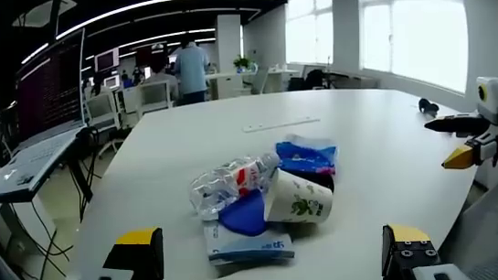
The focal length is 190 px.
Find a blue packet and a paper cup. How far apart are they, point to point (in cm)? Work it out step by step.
Blue packet: pixel (306, 157), depth: about 39.9 cm
Paper cup: pixel (299, 199), depth: about 23.5 cm
Gap across the image: about 6.1 cm
Depth gap = 39.9 - 23.5 = 16.4 cm
Total distance = sqrt(gap across the image^2 + depth gap^2) = sqrt(6.1^2 + 16.4^2) = 17.5 cm
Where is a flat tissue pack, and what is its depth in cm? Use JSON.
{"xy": [249, 245], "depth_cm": 22.5}
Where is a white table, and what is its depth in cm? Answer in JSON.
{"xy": [385, 151], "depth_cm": 46.4}
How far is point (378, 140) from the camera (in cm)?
53.0
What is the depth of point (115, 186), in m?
0.345
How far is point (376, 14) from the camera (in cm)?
203.1
